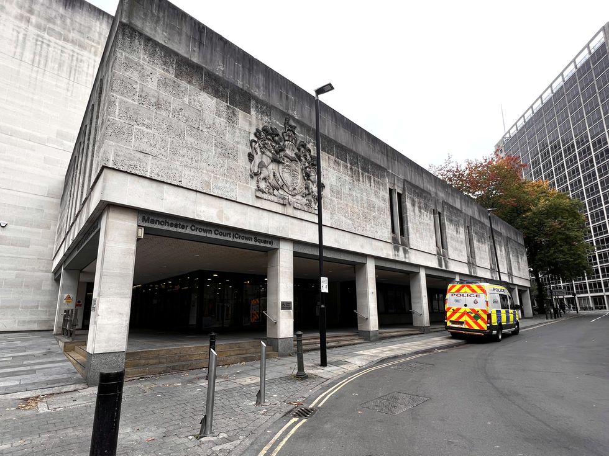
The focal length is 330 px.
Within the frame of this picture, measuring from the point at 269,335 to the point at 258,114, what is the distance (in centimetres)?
901

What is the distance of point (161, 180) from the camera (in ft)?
32.6

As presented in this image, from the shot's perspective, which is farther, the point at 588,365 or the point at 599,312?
the point at 599,312

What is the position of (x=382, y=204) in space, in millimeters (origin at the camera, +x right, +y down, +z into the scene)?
(4720, -1429, 19812)

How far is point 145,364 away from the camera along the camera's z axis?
9195mm

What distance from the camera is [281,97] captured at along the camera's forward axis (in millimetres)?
14953

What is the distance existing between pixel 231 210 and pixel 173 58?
5.41 meters

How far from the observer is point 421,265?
72.9 feet

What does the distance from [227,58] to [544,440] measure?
1427cm

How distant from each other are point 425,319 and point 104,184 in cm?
1980

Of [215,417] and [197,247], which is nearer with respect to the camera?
[215,417]

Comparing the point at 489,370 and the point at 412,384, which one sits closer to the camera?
the point at 412,384

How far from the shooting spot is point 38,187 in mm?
22656

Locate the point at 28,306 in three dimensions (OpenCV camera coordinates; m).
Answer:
(-17.90, 5.13, 21.27)

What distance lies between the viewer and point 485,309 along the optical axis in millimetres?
16156

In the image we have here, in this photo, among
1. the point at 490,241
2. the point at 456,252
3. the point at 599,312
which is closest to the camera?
the point at 456,252

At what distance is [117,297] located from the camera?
8.43 m

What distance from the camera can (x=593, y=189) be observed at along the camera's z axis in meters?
71.4

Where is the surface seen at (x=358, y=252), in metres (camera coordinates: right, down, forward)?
(2.84, 1.30, 17.11)

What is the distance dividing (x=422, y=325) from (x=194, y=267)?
1478 cm

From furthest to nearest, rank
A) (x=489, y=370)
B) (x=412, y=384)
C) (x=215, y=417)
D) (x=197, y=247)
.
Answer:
(x=197, y=247) → (x=489, y=370) → (x=412, y=384) → (x=215, y=417)

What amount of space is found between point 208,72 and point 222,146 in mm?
2815

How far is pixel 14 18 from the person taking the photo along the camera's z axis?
2228 cm
